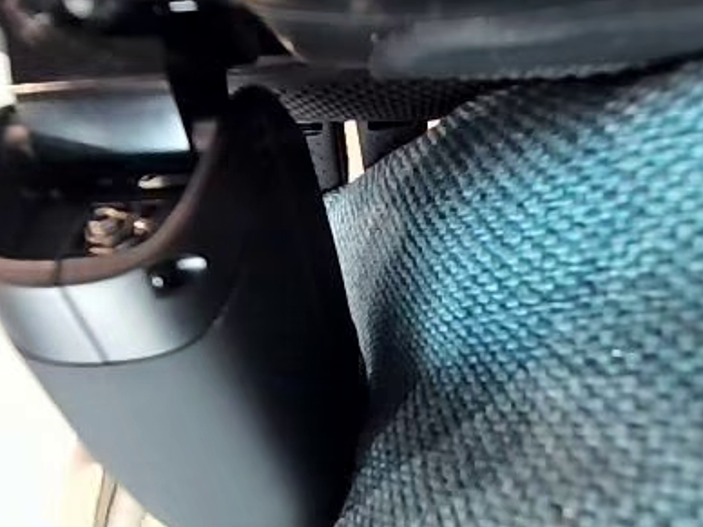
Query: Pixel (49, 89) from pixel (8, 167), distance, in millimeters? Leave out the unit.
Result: 13
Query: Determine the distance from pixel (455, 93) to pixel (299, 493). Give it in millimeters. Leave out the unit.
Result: 53
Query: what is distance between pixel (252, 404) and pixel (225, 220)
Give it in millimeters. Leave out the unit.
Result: 22
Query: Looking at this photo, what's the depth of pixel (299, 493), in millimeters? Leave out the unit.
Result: 70
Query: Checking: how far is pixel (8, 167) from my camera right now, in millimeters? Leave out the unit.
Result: 62
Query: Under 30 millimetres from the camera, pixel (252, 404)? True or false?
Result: False.
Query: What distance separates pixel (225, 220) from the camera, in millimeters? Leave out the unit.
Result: 55
